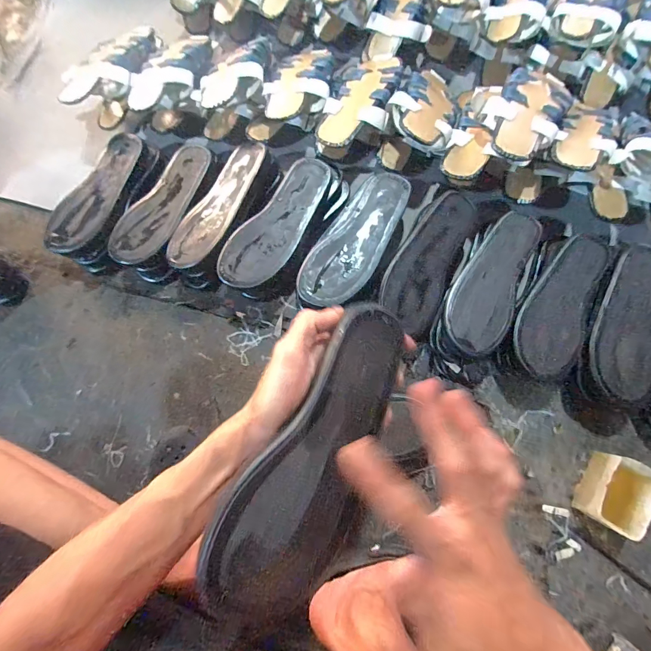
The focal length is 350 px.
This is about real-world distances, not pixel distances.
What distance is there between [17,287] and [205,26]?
2.126 ft

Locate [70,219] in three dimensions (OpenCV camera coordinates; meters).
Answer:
(-0.436, -0.182, 0.592)

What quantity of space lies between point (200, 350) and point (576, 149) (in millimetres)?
666

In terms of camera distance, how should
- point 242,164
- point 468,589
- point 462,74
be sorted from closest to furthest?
point 468,589
point 242,164
point 462,74

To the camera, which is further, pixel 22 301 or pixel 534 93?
pixel 22 301

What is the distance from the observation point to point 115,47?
0.65 meters

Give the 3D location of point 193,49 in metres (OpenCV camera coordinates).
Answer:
(-0.250, -0.522, 0.655)

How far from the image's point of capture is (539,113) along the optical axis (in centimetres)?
52.4

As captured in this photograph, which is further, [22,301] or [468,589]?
[22,301]

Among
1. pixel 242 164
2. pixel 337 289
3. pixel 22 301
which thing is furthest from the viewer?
pixel 22 301

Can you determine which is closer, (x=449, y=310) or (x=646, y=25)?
(x=449, y=310)

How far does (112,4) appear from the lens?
825mm

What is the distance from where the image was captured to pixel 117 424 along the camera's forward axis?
575mm

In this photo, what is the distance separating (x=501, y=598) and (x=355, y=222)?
1.512ft

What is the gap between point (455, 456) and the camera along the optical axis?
221 mm

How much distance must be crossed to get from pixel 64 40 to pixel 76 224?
52.7cm

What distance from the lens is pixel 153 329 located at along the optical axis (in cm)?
62.1

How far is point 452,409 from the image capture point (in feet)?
0.77

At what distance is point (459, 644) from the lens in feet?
0.64

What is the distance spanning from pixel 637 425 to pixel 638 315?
17.0cm

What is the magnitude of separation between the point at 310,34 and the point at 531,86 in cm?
44.5

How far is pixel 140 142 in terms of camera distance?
61.3 cm

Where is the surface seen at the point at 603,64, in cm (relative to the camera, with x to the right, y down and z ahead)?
(51.0, -48.0, 63.5)
